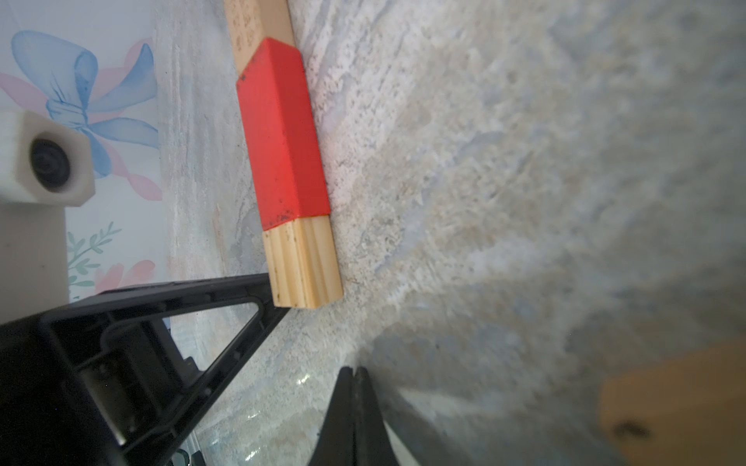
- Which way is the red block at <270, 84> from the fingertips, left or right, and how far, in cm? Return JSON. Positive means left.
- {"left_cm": 3.1}
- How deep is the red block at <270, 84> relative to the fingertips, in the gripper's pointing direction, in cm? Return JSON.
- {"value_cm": 4.2}
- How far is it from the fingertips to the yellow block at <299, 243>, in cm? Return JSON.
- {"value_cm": 5.2}
